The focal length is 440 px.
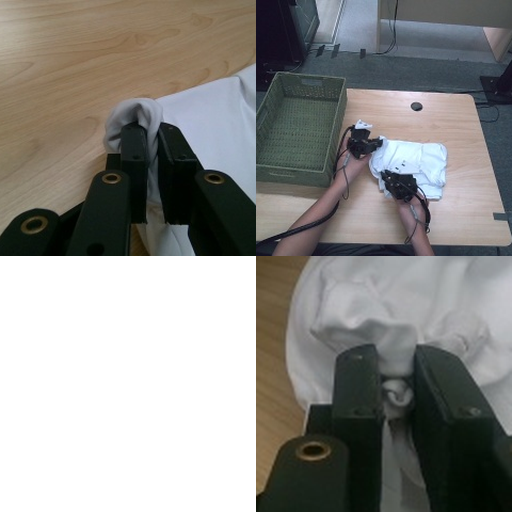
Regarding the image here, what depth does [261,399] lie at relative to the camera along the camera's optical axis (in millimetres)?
151

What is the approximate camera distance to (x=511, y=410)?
128 millimetres

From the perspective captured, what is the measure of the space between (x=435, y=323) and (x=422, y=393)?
0.05 metres

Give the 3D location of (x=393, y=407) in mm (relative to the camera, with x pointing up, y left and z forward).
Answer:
(-5, -2, 102)

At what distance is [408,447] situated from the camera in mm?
102

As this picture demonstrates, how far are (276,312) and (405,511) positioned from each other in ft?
0.33

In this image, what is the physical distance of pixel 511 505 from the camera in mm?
64

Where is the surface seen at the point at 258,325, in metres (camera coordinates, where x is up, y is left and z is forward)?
(0.024, 0.050, 0.169)

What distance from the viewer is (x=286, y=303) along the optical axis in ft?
0.57

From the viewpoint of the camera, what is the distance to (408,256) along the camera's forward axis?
13.9 cm

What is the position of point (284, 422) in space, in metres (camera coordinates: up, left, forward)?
(-0.013, 0.033, 0.145)

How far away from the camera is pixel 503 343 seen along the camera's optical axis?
0.486 feet

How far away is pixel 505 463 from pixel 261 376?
10.9cm

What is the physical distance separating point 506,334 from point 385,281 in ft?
0.16

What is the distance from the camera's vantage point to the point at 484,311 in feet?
0.52

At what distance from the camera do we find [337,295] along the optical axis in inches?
4.37
